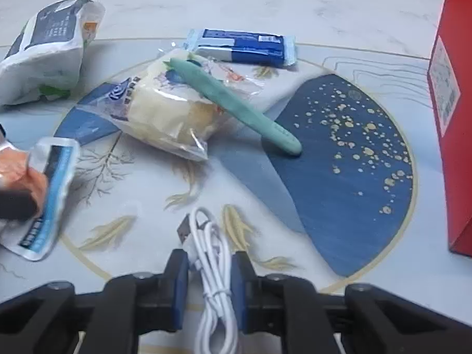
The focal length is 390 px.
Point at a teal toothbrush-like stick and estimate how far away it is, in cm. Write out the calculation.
Pixel: (189, 72)
Edges: (170, 59), (300, 152)
Size in the image = sqrt((300 - 170)**2 + (152 - 59)**2) = 160 px
Actual size ~ 9.7 cm
Depth = focal length * actual size / size in the image = 390 * 9.7 / 160 = 23.6 cm
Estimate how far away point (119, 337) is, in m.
0.068
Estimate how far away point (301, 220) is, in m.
0.201
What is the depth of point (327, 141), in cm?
24.8
